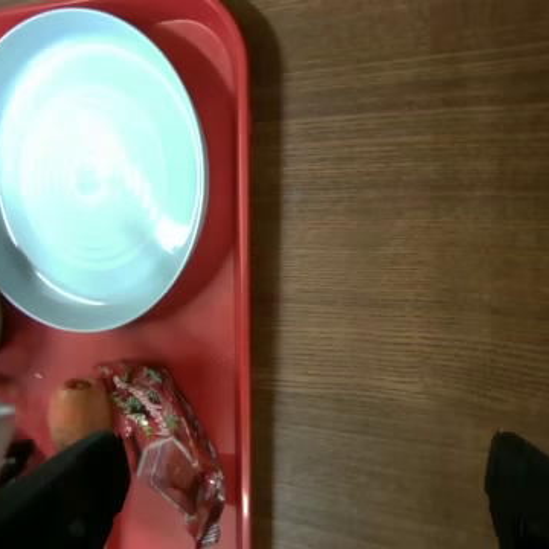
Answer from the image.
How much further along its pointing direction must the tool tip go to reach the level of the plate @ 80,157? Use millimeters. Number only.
234
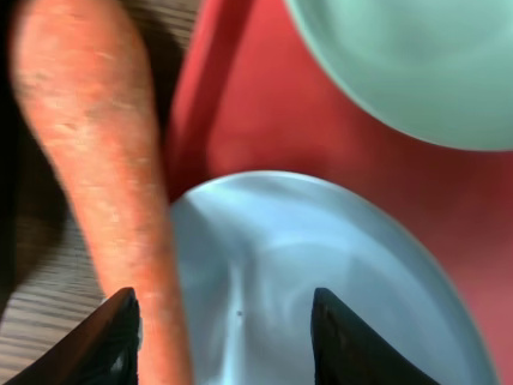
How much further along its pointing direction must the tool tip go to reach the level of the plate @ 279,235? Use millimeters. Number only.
49
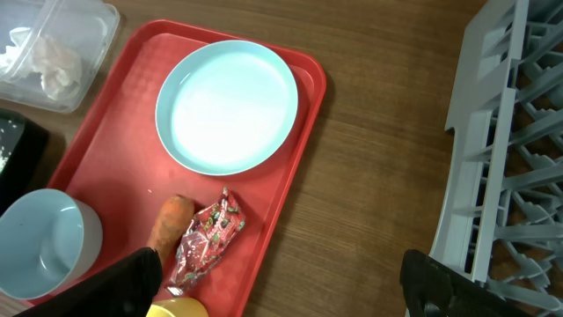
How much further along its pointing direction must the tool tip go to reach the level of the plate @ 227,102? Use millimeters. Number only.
303
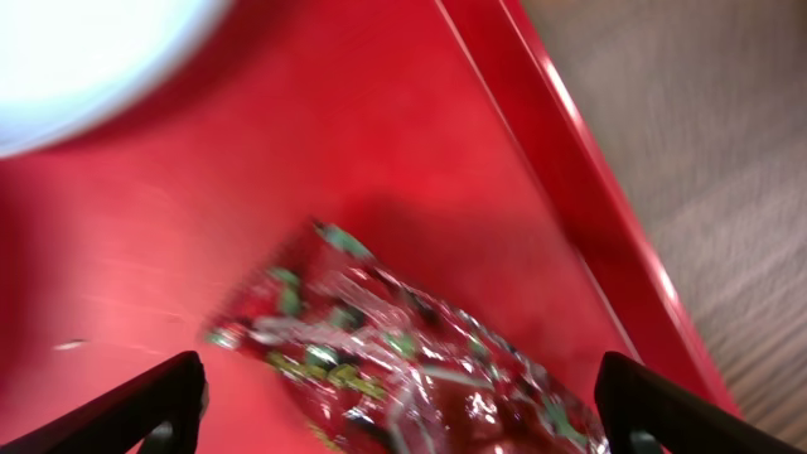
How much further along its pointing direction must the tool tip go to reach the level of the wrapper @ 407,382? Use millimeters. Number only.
19
